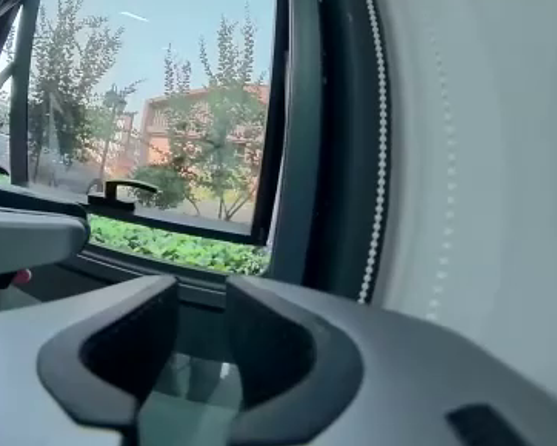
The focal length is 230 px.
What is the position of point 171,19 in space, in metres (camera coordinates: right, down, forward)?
(-0.185, -0.394, 0.304)

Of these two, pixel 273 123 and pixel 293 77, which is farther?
pixel 273 123

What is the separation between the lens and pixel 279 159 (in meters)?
0.408

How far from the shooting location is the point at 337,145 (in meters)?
0.210

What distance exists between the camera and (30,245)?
79mm

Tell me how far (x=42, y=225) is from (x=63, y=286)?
0.196 metres

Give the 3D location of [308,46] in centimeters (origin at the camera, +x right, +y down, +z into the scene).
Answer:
(4.2, -17.5, 20.1)

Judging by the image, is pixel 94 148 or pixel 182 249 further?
pixel 182 249

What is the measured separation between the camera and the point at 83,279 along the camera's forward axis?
0.689ft

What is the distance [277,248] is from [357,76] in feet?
0.553

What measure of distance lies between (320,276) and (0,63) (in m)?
0.780

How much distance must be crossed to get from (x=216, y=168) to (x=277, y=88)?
0.614 ft

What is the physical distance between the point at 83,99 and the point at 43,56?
0.631ft

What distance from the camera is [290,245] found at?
0.735 ft

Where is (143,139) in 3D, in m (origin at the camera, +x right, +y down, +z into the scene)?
(-0.263, -0.160, 0.385)

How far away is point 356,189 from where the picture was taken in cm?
19.3

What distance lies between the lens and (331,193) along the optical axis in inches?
8.71

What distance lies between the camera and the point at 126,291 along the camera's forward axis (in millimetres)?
79

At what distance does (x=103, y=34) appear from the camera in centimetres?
28.5

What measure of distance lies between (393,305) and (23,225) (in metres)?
0.243

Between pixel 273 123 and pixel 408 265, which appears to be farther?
pixel 273 123
